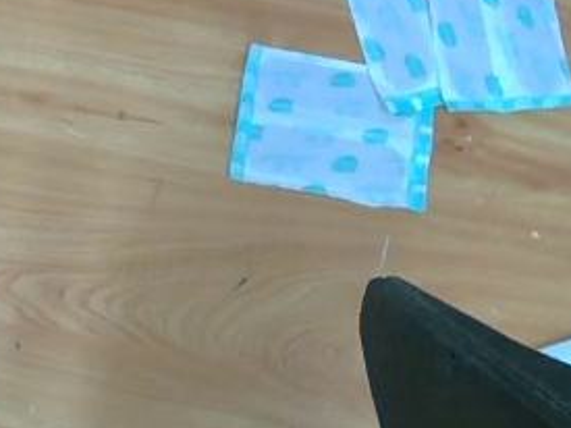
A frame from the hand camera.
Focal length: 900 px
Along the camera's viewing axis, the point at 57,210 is 38 centimetres out.
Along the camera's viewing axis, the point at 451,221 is 42 centimetres out.
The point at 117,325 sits 38 centimetres from the camera.
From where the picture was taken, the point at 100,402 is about 37 centimetres away.
